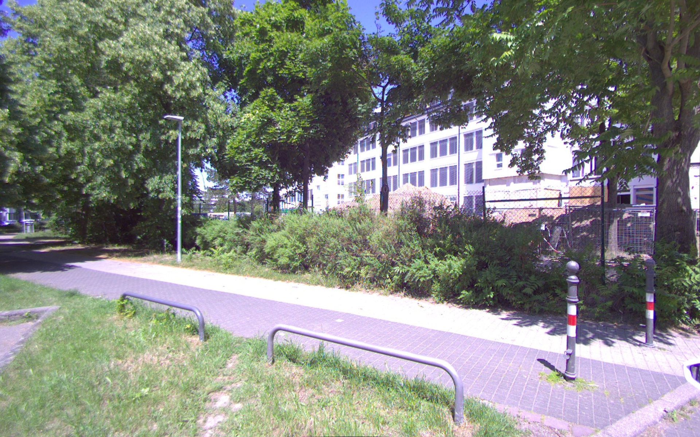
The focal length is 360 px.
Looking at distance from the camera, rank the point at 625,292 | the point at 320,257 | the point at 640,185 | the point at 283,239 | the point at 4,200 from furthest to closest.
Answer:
the point at 640,185 > the point at 4,200 > the point at 283,239 > the point at 320,257 > the point at 625,292

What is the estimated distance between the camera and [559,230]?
14.9 m

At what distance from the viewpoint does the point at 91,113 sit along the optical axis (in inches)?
473

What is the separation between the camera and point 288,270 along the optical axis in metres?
9.54

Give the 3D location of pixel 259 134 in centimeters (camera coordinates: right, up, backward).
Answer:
(-278, 247, -1069)

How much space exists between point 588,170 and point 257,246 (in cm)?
845

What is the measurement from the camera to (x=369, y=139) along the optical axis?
9.46 metres

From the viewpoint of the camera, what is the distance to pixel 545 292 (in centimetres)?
631

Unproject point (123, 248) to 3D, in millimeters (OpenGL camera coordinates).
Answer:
(-9685, -1109, -15137)

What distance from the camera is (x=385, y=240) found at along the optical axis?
726cm

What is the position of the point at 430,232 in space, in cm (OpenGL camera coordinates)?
(166, -24, -769)

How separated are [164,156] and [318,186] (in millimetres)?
64526

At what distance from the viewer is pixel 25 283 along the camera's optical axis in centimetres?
750

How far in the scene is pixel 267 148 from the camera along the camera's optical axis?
11710 mm

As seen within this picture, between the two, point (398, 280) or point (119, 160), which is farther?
point (119, 160)

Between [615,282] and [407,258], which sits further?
[407,258]

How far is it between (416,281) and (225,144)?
7.81 m

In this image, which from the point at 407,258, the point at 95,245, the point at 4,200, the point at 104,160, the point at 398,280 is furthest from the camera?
the point at 95,245

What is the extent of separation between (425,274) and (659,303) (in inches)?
133

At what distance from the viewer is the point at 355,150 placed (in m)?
71.7

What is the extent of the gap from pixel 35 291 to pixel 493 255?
328 inches

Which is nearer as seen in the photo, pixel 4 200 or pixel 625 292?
pixel 625 292

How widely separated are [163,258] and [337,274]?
645 centimetres
